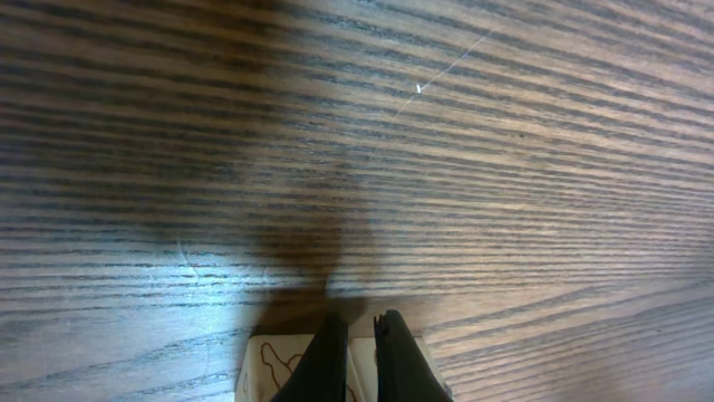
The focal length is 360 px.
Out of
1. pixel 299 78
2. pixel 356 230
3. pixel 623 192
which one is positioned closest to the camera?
pixel 299 78

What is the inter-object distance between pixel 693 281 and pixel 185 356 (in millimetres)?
210

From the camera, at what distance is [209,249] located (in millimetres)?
84

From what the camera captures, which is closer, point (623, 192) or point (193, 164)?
point (193, 164)

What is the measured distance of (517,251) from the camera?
0.12 meters

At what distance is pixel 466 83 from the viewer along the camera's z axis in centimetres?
8.0

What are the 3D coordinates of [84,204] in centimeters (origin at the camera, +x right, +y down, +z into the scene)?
(-5.4, 0.1, 7.1)

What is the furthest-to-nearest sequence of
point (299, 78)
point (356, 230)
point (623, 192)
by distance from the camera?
point (623, 192) > point (356, 230) > point (299, 78)

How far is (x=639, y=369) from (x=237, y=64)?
25.8 centimetres

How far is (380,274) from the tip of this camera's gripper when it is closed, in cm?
1.7

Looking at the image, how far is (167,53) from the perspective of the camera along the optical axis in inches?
2.41

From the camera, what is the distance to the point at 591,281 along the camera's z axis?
139 mm

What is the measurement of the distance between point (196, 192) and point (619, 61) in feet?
0.34

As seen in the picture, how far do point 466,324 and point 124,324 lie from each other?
0.348ft

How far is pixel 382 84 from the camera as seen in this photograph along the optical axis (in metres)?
0.07

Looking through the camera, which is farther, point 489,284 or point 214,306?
point 489,284

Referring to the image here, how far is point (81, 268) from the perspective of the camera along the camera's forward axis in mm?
78

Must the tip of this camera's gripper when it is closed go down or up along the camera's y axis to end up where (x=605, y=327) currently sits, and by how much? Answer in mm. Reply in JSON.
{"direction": "down", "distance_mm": 24}

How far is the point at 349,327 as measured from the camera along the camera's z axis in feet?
0.37

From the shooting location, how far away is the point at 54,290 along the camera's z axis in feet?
0.26

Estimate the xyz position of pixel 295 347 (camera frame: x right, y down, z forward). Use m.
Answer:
(-0.018, 0.042, 0.105)

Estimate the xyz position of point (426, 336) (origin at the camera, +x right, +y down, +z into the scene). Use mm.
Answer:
(24, 47, 127)

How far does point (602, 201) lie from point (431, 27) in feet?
0.28

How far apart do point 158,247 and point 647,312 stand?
8.02 inches

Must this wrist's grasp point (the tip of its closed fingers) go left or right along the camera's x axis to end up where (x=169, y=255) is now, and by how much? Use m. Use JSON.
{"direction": "left", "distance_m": 0.042}

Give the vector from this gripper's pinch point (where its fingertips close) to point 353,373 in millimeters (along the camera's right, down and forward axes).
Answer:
(-1, 17, 12)

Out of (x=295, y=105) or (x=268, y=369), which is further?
(x=268, y=369)
